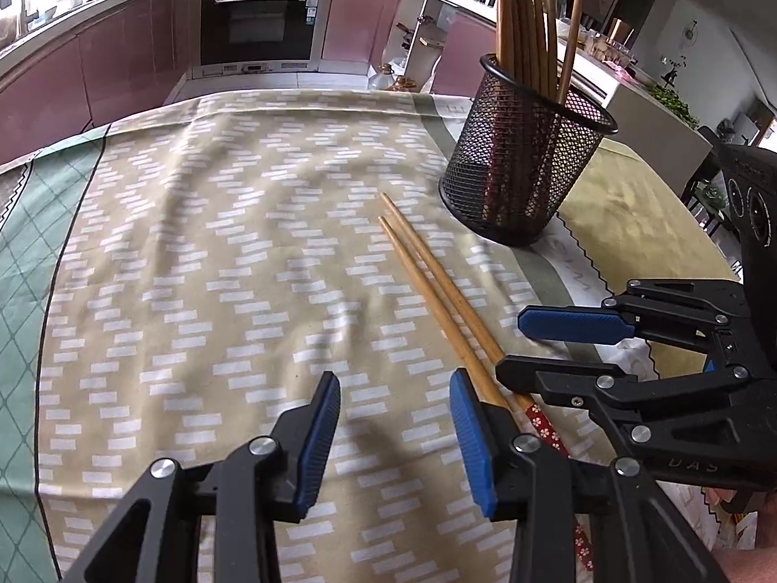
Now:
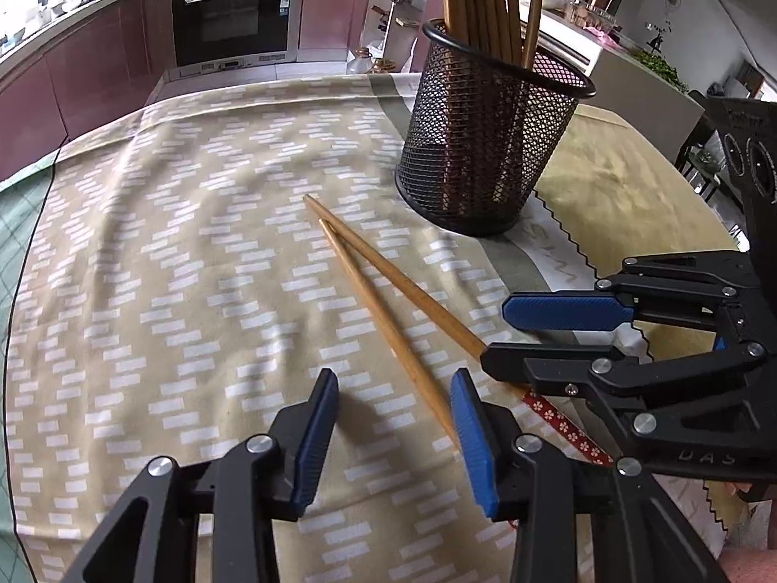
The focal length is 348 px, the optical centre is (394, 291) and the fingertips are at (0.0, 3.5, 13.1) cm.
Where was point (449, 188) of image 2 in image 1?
[490, 201]
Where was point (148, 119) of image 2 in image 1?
[205, 108]
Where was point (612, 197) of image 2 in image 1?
[623, 223]
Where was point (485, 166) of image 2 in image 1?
[522, 185]
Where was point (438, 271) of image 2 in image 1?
[478, 271]
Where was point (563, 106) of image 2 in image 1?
[590, 139]
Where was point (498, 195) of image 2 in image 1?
[530, 211]
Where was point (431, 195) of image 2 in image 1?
[473, 206]
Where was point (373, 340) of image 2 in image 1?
[426, 323]
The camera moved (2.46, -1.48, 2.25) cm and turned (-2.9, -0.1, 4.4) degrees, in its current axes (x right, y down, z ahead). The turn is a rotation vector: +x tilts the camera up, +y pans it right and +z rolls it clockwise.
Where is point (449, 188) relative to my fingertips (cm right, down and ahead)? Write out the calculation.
Same point in image 1: (490, 201)
Lens distortion: too large to triangulate
Depth by eye ≈ 16.8 cm
Right of the camera ≈ 2.7 cm
Down from the camera ≈ -5.2 cm
Offset = (right, down, depth) − fingertips = (2.7, -5.2, 16.8) − (0.0, 3.5, 13.1) = (2.7, -8.7, 3.7) cm
If I closed now, would that point be between the fingertips? no
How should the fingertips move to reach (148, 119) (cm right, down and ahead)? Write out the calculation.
Same point in image 1: (205, 108)
Lens distortion: too large to triangulate
Depth by eye ≈ 18.9 cm
Right of the camera ≈ -18.7 cm
Down from the camera ≈ -13.0 cm
Offset = (right, down, depth) − fingertips = (-18.7, -13.0, 18.9) − (0.0, 3.5, 13.1) = (-18.7, -16.5, 5.8) cm
If I closed now, would that point be between the fingertips? no
